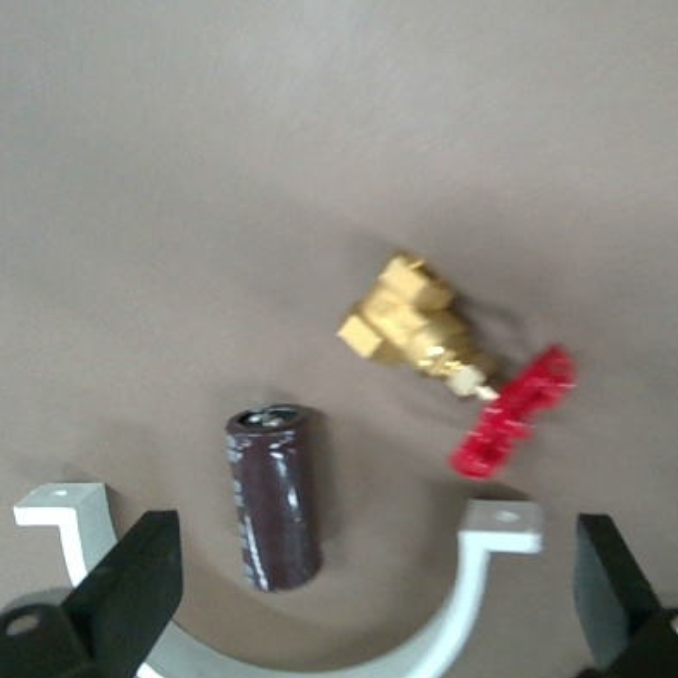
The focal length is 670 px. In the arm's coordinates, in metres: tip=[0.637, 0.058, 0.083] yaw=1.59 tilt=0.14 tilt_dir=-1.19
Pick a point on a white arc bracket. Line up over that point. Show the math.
White arc bracket: pixel (440, 627)
Spot straight below the gripper: (422, 431)
Gap right in the picture ≈ 0.008 m
Gap up in the picture ≈ -0.068 m
Picture right, in the arm's axes = (cos(yaw), sin(yaw)) = (cos(1.59), sin(1.59)) = (-0.019, 1.000)
Picture up, in the arm's axes = (-sin(yaw), cos(yaw)) = (-1.000, -0.019)
Move = gap right × picture right + gap up × picture up = 0.008 × (-0.019, 1.000) + (-0.068) × (-1.000, -0.019) = (0.068, 0.009) m
Goal = tip + move = (0.637, 0.058) + (0.068, 0.009) = (0.705, 0.067) m
Length of the move = √(0.068² + 0.009²) = 0.069 m
Lined up to begin with (within 0.02 m)? 0.069 ≥ 0.02, so no
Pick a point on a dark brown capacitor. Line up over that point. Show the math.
Dark brown capacitor: pixel (273, 494)
Spot straight below the gripper: (422, 431)
Gap right in the picture ≈ -0.050 m
Gap up in the picture ≈ -0.016 m
Picture right, in the arm's axes = (cos(yaw), sin(yaw)) = (cos(1.59), sin(1.59)) = (-0.019, 1.000)
Picture up, in the arm's axes = (-sin(yaw), cos(yaw)) = (-1.000, -0.019)
Move = gap right × picture right + gap up × picture up = -0.050 × (-0.019, 1.000) + (-0.016) × (-1.000, -0.019) = (0.017, -0.050) m
Goal = tip + move = (0.637, 0.058) + (0.017, -0.050) = (0.654, 0.008) m
Length of the move = √(0.017² + (-0.050)²) = 0.053 m
Lined up to begin with (within 0.02 m)? 0.053 ≥ 0.02, so no
